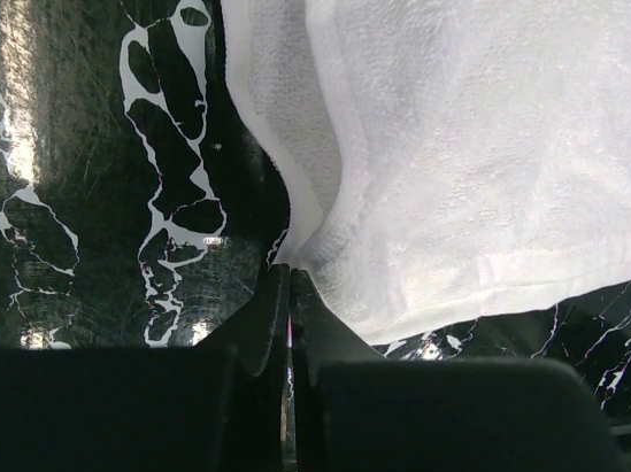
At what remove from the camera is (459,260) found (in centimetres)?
19.1

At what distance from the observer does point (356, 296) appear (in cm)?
17.8

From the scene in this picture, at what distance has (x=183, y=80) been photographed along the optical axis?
12.7 cm

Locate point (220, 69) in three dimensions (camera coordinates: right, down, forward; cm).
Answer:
(-2.8, -4.9, 12.9)

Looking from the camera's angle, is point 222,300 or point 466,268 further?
point 466,268

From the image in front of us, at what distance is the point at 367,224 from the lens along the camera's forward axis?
163mm

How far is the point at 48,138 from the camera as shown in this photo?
123 millimetres

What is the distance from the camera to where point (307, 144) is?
0.476 feet

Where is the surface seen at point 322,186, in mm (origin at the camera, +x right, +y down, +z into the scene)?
(2, -17, 152)

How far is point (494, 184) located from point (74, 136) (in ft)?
0.485

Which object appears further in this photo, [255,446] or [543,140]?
[543,140]

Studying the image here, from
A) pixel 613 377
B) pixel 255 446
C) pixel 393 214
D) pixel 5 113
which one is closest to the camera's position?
pixel 255 446

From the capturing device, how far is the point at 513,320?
23.3cm

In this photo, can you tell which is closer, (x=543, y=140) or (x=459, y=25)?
(x=459, y=25)

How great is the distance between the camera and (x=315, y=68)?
5.27 inches

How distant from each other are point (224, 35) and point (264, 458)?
109 mm

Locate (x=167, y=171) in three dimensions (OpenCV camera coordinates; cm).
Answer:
(-4.7, -2.0, 13.8)

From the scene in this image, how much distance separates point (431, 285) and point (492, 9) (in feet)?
0.351

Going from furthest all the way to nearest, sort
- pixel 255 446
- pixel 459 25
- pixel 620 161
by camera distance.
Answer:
pixel 620 161
pixel 459 25
pixel 255 446

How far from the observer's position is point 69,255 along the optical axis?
14.2 centimetres

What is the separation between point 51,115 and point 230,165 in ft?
0.174

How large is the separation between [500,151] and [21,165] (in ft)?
0.527

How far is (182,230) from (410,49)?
9.3cm
